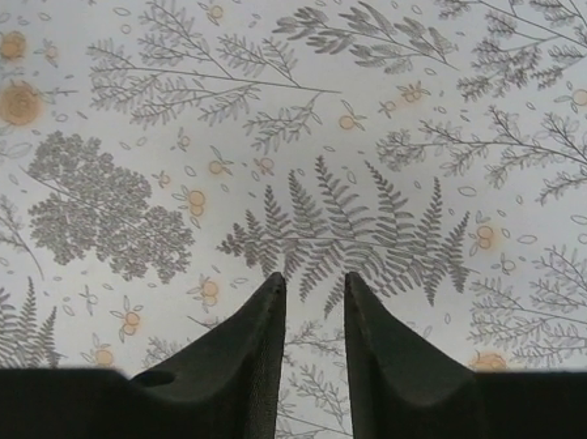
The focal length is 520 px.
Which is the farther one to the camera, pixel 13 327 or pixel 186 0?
pixel 13 327

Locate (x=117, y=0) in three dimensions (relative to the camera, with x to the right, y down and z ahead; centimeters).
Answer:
(-11.4, -14.1, 33.5)

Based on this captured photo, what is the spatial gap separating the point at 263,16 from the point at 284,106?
5.7cm

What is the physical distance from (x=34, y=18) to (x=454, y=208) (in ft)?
0.988

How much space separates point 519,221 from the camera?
0.974 ft

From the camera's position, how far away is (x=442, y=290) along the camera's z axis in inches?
12.23

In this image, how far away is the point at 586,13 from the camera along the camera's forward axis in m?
0.278

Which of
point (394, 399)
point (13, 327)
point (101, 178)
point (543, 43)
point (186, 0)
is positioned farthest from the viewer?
point (13, 327)

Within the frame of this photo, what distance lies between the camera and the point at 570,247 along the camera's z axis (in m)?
0.293

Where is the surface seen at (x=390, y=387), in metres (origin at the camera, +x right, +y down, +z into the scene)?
(0.013, 0.023, 0.069)

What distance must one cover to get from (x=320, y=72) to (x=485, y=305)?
173mm

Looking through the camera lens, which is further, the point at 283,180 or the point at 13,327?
the point at 13,327

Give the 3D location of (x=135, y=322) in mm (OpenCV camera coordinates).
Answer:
(-108, 70, 356)

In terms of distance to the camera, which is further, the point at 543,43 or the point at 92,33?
the point at 92,33

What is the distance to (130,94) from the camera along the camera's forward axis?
1.113 feet

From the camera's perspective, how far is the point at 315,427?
33.7 centimetres

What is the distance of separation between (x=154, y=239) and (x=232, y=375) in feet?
0.925

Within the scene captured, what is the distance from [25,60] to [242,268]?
204mm

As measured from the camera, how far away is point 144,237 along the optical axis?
1.141 ft

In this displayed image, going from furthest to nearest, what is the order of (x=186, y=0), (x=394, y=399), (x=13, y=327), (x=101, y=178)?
(x=13, y=327) → (x=101, y=178) → (x=186, y=0) → (x=394, y=399)

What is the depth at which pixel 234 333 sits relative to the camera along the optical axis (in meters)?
0.098

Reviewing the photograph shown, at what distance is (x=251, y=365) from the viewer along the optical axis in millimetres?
86

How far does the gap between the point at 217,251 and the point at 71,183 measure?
113mm
